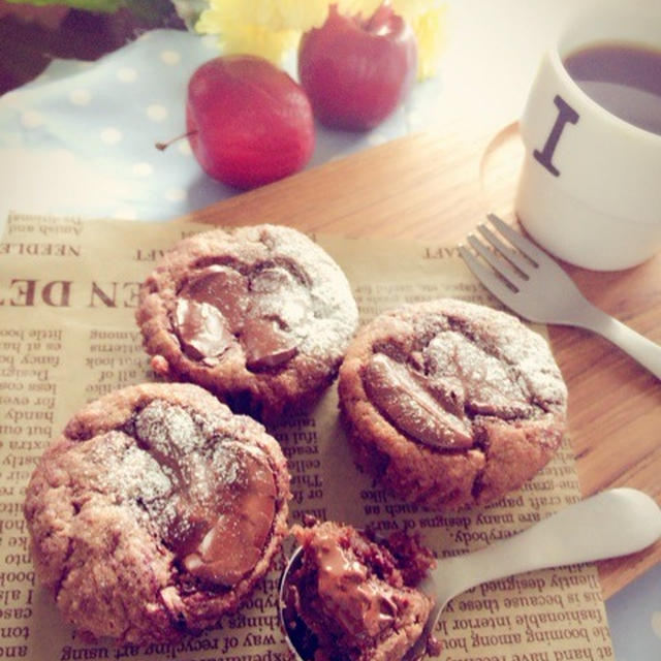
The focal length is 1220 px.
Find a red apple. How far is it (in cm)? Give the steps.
Position in the image: (248, 121)
Edge pixels: (201, 65), (291, 172)
Size in the image = sqrt((291 - 201)**2 + (172 - 65)**2) = 140 px
Physical size ~ 4.3 cm
Distance = focal length * physical size / size in the image = 1220 * 4.3 / 140 = 37.5 cm
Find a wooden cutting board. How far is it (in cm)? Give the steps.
Position in the image: (447, 215)
Edge pixels: (348, 157), (658, 438)
Size in the image = sqrt((658 - 348)**2 + (438 - 157)**2) = 418 px
Physical size ~ 13.0 cm
Distance = focal length * physical size / size in the image = 1220 * 13.0 / 418 = 37.9 cm
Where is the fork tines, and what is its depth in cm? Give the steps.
Position in the image: (500, 257)
Edge pixels: (477, 226), (524, 280)
Size in the image = sqrt((524 - 477)**2 + (280 - 226)**2) = 72 px
Physical size ~ 2.2 cm
Distance = focal length * physical size / size in the image = 1220 * 2.2 / 72 = 37.3 cm
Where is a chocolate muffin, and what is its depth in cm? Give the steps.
Position in the image: (156, 512)
Edge pixels: (57, 599), (257, 423)
Size in the image = sqrt((257 - 57)**2 + (599 - 423)**2) = 266 px
Physical size ~ 6.5 cm
Distance = focal length * physical size / size in the image = 1220 * 6.5 / 266 = 29.8 cm
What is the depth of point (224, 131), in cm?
37.4
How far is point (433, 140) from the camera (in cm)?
40.3
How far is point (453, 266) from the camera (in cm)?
37.6
